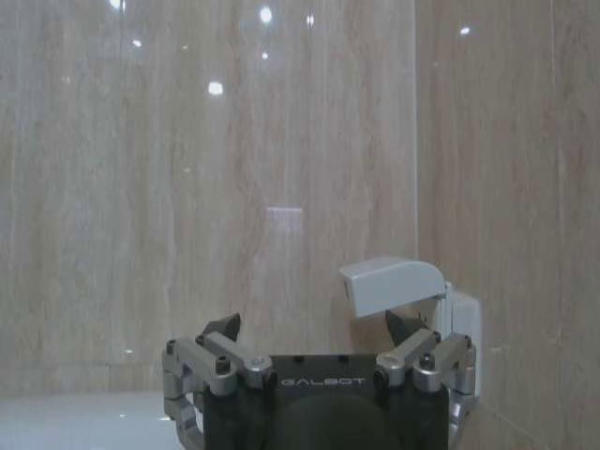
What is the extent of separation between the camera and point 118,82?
0.45 m

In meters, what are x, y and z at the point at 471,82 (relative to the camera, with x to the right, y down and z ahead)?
(0.204, -0.138, 0.367)

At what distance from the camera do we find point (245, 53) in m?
0.47

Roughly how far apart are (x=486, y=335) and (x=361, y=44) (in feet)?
1.21

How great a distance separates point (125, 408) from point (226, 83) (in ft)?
1.15

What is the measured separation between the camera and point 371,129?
1.583 ft

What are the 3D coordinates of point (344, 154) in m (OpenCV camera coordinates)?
(0.064, -0.091, 0.474)

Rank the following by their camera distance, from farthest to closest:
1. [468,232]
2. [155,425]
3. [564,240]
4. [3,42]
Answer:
1. [3,42]
2. [468,232]
3. [155,425]
4. [564,240]

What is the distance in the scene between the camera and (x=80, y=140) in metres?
0.43

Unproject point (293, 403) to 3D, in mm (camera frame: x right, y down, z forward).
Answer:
(-4, 49, 117)

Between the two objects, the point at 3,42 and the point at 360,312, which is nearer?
the point at 360,312

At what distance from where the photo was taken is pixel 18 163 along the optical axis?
422 mm

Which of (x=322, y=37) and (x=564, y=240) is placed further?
(x=322, y=37)

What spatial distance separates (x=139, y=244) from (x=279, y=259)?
201 mm

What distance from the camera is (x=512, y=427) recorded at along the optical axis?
306 mm

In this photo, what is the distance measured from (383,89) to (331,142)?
11.2 centimetres

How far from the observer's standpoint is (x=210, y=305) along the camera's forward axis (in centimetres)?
43.5

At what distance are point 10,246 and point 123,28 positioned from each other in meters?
0.28

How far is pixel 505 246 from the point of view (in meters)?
0.31

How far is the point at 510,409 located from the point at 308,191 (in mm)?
314

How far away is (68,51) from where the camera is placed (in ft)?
1.45

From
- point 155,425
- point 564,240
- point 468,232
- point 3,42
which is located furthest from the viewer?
point 3,42

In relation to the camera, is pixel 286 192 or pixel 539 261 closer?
pixel 539 261
